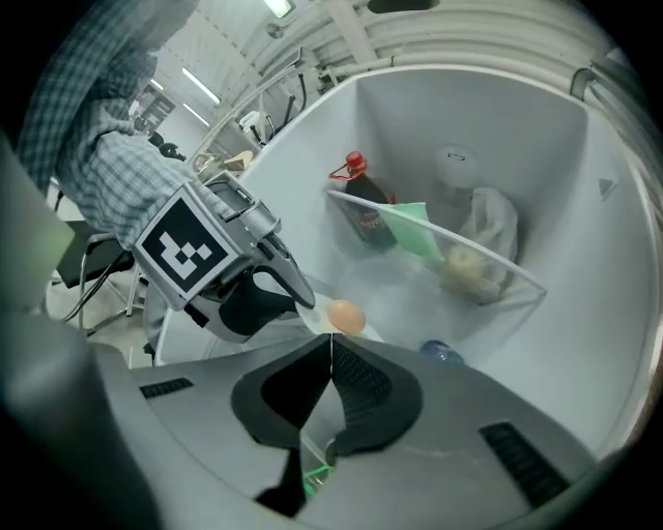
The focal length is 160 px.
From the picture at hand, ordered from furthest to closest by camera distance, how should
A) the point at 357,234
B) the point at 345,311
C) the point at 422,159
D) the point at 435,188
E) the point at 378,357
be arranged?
1. the point at 357,234
2. the point at 435,188
3. the point at 422,159
4. the point at 345,311
5. the point at 378,357

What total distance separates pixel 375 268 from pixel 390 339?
0.222 metres

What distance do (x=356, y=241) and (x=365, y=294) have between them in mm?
172

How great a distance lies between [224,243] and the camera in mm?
80

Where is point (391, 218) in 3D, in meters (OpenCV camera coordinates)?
(0.104, -0.076, 0.263)

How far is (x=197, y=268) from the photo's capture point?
0.256 ft

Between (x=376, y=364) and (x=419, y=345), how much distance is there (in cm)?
41.0

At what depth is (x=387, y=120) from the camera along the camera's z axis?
269 mm

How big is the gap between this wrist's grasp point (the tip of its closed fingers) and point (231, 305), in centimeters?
8.6

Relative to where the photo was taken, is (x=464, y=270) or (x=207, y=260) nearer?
(x=207, y=260)

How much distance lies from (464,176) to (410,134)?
5.91 inches

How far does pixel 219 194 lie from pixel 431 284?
0.505 meters

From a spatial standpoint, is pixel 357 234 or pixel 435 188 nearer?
pixel 435 188

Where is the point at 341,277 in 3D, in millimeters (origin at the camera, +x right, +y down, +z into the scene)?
(31, 57, 543)

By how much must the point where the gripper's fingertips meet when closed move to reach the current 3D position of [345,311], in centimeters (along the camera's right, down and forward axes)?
(2.5, 1.4, 10.0)

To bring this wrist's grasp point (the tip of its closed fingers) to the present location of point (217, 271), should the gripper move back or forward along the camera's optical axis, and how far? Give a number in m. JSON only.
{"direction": "back", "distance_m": 0.024}

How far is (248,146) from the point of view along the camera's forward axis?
0.847 meters

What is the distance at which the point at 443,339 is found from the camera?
343 mm

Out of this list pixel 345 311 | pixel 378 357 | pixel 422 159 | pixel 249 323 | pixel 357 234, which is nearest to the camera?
pixel 378 357

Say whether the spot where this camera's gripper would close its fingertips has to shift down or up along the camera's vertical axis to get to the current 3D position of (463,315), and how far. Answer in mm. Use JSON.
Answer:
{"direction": "down", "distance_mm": 92}

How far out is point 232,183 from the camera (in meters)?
0.146

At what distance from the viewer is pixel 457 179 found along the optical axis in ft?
0.909

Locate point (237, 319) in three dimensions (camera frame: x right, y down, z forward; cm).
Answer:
(-8.4, 5.1, 12.2)

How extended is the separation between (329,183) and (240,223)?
251 mm

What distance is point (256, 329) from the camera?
0.132 m

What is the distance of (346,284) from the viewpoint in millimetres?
534

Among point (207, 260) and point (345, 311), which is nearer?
point (207, 260)
